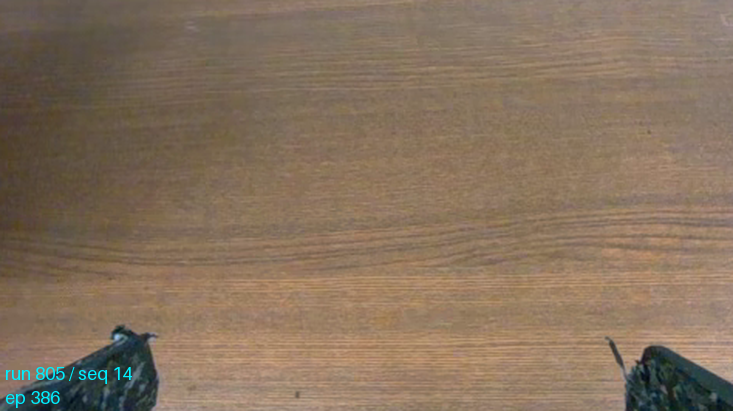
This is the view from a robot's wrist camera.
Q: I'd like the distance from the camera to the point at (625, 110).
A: 42.1 cm
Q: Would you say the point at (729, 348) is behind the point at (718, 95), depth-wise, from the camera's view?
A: no
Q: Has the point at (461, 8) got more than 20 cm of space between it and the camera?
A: yes
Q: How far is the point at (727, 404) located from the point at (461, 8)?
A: 47.8 cm
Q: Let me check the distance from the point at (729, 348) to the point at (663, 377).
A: 33.8 cm
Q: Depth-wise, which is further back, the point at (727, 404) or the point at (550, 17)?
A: the point at (550, 17)
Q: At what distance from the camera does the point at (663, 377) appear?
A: 8.6 cm
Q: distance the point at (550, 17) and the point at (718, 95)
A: 16.5 cm
